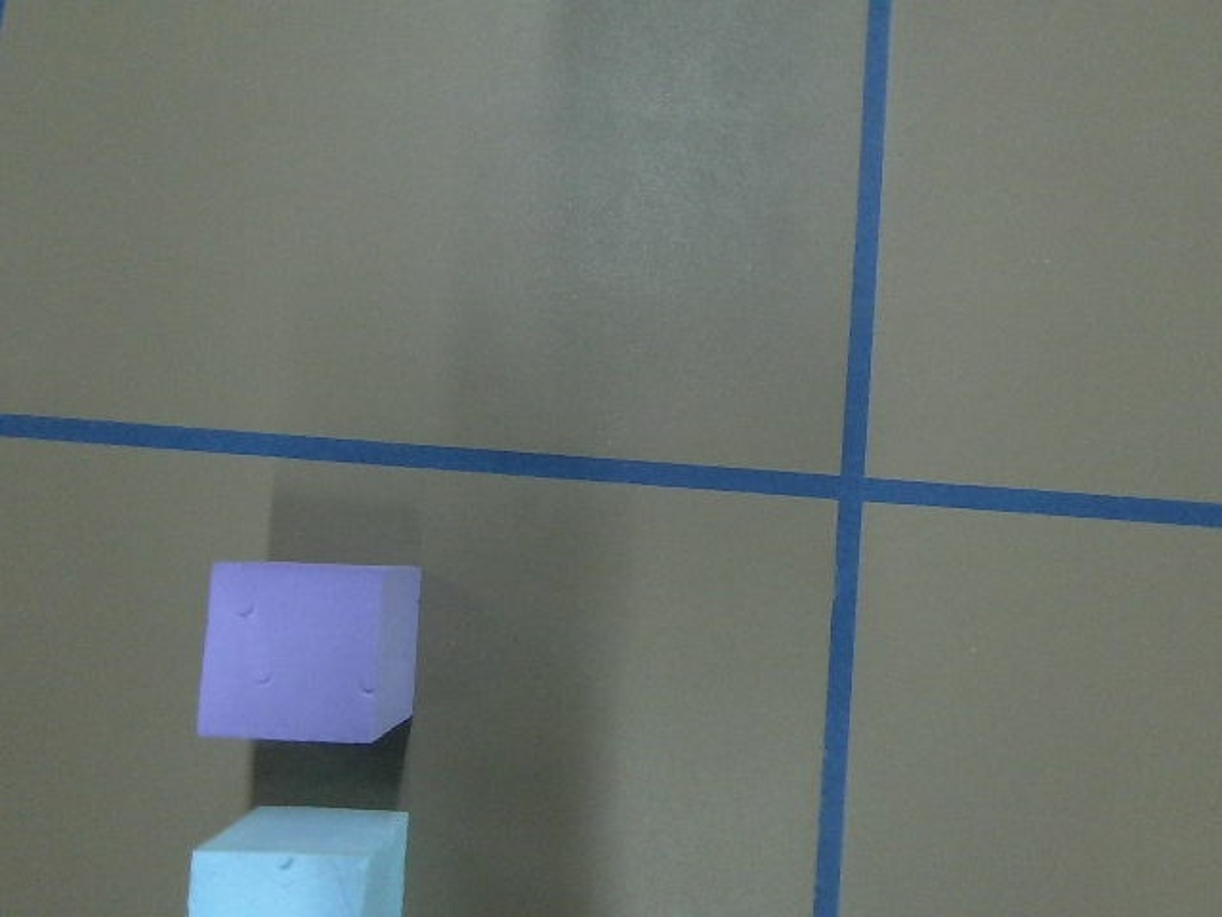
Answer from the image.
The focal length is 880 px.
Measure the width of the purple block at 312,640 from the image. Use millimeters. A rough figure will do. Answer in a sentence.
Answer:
The purple block at 312,640 measures 79 mm across.
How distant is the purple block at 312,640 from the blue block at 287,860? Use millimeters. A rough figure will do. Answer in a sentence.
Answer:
A string stretched from the blue block at 287,860 to the purple block at 312,640 would measure 72 mm.
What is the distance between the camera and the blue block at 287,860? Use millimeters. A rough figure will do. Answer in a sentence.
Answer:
The blue block at 287,860 lies at roughly 294 mm from the camera.
